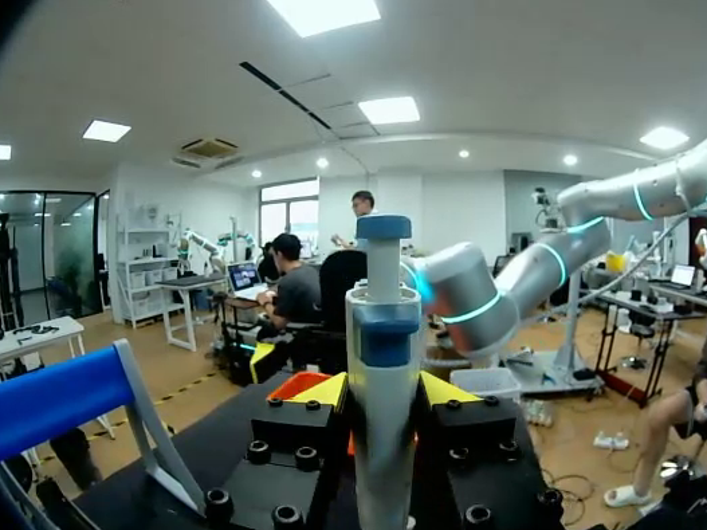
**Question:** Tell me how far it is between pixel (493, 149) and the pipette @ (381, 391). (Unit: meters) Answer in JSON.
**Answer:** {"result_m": 4.47}

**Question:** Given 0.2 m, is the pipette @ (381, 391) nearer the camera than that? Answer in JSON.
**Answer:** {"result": true}

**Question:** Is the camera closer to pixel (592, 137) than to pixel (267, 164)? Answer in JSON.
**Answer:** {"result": true}

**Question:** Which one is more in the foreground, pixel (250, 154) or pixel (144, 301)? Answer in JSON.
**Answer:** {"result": "pixel (144, 301)"}

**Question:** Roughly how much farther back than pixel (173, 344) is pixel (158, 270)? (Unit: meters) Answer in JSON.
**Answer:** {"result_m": 1.04}

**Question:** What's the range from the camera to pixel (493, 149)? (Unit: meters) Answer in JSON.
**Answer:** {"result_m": 3.65}

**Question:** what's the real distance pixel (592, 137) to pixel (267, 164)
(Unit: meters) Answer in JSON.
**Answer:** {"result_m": 5.06}

